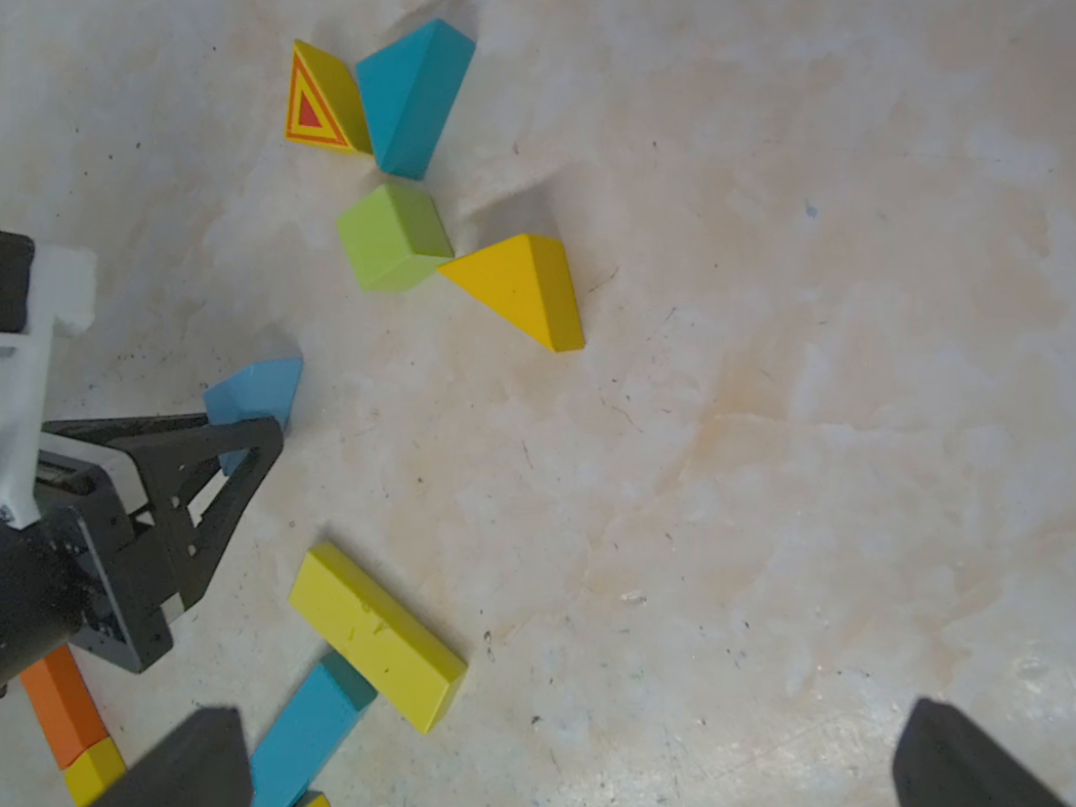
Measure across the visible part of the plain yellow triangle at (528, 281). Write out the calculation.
Physical size ≈ 3.4 cm
Opposite edges: (504, 316), (557, 241)
Size in pixels = sqrt((557 - 504)^2 + (316 - 241)^2) = 92 px
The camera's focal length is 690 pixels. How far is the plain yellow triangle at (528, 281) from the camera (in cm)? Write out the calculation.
Distance = focal length * physical size / size in pixels = 690 * 3.4 / 92 = 25.5 cm
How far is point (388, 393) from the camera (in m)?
0.310
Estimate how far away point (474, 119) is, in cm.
28.5
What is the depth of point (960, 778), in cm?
7.7
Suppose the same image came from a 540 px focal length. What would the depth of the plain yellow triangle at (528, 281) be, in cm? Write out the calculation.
Distance = focal length * physical size / size in pixels = 540 * 3.4 / 92 = 20.0 cm
